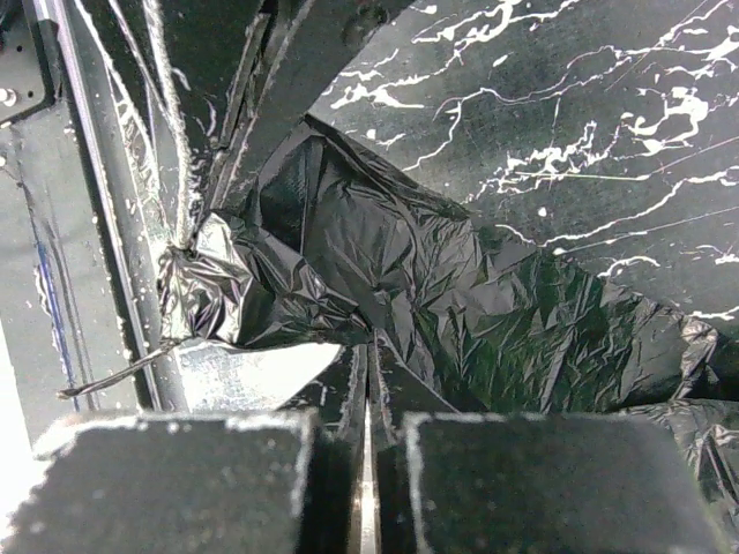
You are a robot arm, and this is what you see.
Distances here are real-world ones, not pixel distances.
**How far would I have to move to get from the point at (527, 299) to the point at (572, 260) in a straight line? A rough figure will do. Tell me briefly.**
Around 5 centimeters.

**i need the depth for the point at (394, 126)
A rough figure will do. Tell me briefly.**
I'd say 31 centimeters.

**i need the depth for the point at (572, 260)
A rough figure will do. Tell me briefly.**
Its depth is about 28 centimeters.

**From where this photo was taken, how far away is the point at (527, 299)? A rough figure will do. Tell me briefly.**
It's 27 centimeters away.

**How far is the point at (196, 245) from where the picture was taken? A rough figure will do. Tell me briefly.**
I'd estimate 12 centimeters.

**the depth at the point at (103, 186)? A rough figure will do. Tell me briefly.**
The camera is 37 centimeters from the point at (103, 186).

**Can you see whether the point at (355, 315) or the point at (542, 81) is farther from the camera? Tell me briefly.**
The farther one is the point at (542, 81).

